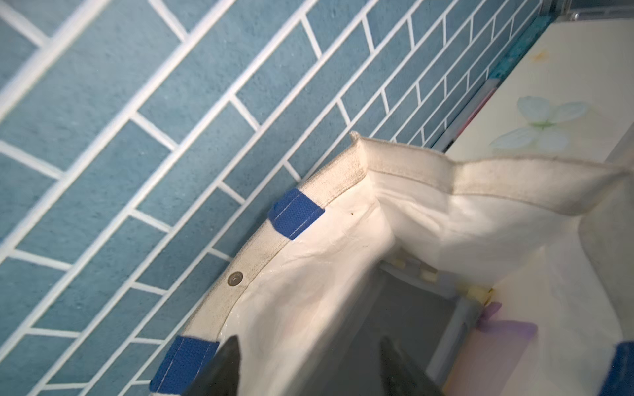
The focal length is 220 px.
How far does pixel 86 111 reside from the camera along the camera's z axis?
14.5cm

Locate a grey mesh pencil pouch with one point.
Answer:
(405, 319)

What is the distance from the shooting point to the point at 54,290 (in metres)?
0.180

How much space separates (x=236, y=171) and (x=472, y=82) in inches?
17.28

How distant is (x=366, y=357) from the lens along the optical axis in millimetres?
266

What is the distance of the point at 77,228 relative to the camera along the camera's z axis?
0.170 m

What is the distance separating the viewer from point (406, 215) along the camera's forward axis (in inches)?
7.99

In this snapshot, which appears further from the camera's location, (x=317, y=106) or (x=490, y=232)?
(x=317, y=106)

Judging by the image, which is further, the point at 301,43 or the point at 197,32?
the point at 301,43

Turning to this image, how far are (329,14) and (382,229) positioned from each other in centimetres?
20.1

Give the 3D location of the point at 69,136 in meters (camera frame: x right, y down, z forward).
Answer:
(-0.159, -0.046, 0.147)

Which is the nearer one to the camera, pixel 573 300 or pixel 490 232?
pixel 573 300

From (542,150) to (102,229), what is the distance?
53.0 cm

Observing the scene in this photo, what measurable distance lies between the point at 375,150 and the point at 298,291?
0.500ft

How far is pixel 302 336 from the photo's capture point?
260 millimetres

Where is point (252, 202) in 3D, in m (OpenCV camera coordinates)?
(-0.064, -0.008, 0.247)

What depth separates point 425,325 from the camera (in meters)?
0.241

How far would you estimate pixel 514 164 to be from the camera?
0.118m
